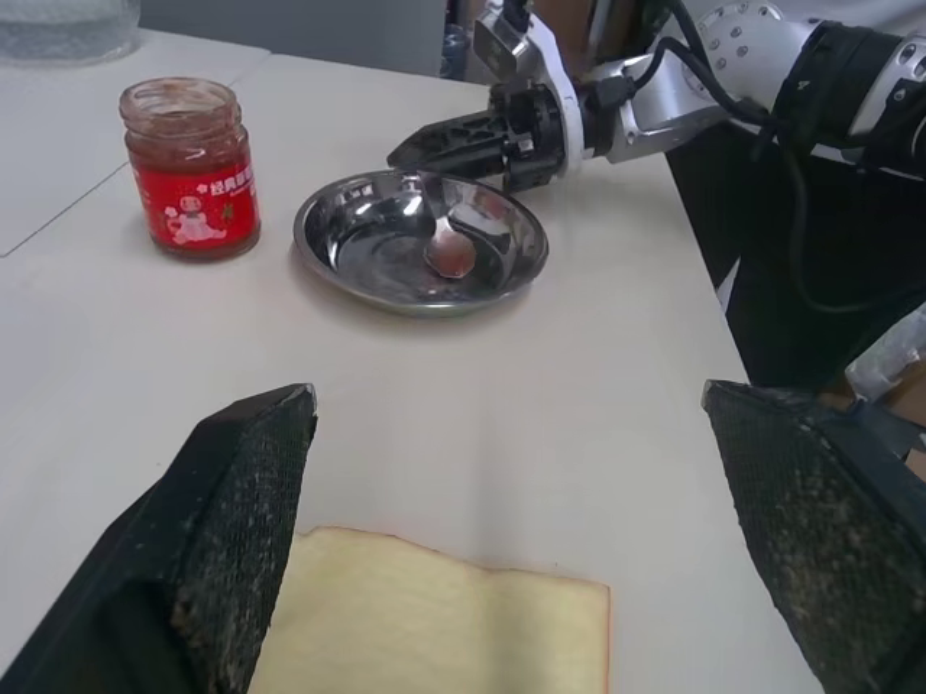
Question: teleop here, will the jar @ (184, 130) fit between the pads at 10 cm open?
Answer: yes

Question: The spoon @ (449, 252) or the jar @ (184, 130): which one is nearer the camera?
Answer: jar

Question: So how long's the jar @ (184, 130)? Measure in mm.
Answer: 90

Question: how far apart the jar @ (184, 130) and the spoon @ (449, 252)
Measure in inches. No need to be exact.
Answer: 6

